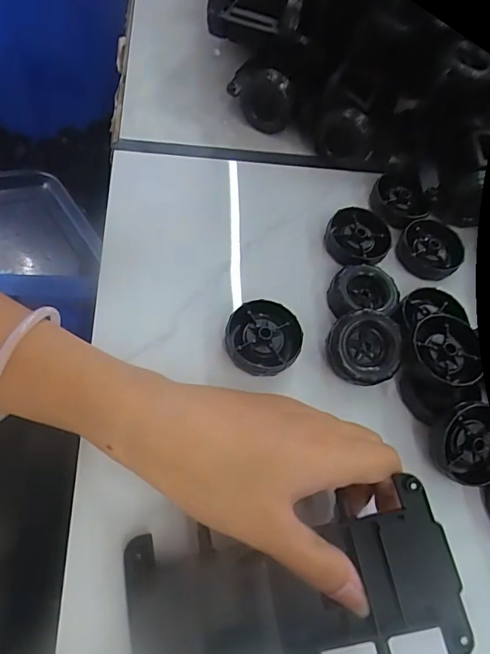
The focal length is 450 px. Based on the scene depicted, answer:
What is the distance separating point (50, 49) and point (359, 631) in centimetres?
93.3

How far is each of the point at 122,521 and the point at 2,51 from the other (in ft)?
2.89

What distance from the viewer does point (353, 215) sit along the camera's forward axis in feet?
1.10

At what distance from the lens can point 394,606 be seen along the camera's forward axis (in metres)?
0.19

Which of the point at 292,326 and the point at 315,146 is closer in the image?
the point at 292,326

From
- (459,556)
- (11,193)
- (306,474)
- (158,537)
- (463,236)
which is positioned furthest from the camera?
(11,193)

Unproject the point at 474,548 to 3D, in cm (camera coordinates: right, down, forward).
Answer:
(12.9, 12.4, 25.3)

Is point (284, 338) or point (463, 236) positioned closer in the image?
point (284, 338)

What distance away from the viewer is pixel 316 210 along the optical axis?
0.35 meters

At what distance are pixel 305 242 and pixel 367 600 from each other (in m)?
0.23

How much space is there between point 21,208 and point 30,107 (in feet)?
0.70

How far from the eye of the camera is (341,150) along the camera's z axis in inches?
14.17

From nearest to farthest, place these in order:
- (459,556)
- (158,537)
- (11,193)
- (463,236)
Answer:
(158,537)
(459,556)
(463,236)
(11,193)

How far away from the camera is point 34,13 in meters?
0.73

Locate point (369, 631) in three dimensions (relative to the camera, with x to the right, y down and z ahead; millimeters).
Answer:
(53, 129, 191)

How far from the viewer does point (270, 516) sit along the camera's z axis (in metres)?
0.19

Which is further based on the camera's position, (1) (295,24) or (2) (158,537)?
(1) (295,24)

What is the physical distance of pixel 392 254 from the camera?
0.33 metres

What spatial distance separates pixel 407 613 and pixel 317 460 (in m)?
0.07

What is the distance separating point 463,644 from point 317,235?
0.831 feet

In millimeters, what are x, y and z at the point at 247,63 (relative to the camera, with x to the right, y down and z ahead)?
(2, -227, 388)

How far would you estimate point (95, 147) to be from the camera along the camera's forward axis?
34.09 inches

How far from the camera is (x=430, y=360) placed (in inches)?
10.77
